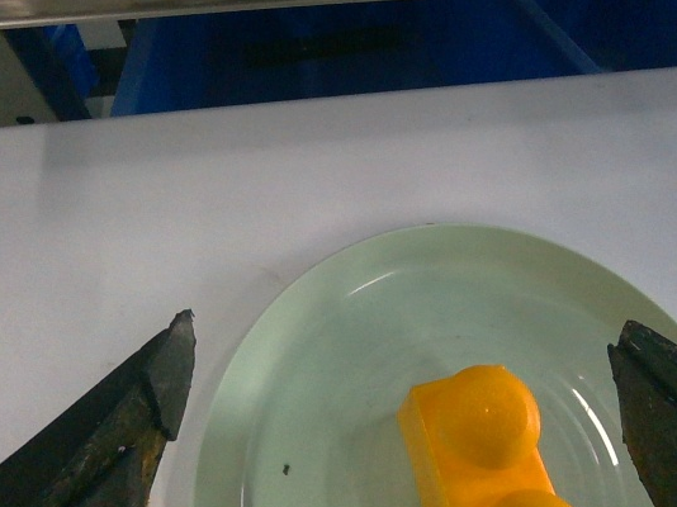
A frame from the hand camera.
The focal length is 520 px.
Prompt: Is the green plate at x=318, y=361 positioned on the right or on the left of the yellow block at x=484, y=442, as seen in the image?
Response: left

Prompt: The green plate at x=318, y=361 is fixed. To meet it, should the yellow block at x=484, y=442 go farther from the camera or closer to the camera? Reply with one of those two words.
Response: farther

